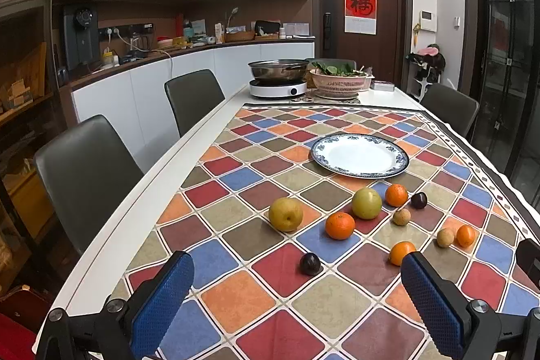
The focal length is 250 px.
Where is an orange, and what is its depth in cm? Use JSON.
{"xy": [339, 226], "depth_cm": 32.6}
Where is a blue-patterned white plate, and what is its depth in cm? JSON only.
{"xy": [348, 154], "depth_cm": 55.0}
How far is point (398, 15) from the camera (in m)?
2.005
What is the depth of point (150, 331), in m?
0.063
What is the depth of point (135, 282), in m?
0.263
